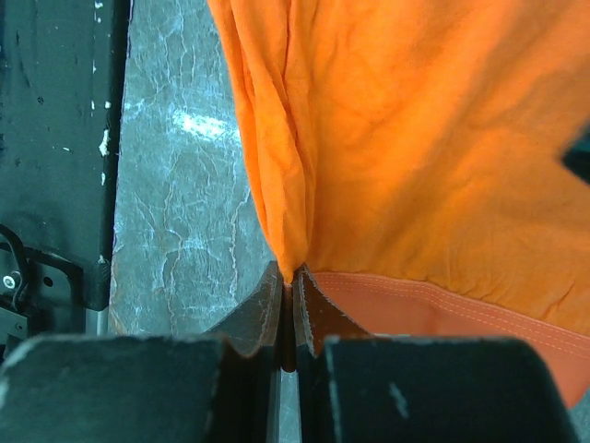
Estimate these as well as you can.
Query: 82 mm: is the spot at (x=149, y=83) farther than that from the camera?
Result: Yes.
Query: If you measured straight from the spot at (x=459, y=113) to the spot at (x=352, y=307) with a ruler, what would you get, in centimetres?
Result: Somewhere around 8.8 cm.
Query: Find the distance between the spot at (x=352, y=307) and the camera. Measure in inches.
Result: 6.2 in, roughly.
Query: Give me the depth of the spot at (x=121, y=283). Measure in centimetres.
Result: It's 19.9 cm away.
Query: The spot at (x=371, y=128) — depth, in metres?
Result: Depth: 0.137 m.
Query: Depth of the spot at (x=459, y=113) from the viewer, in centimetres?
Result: 12.6 cm.
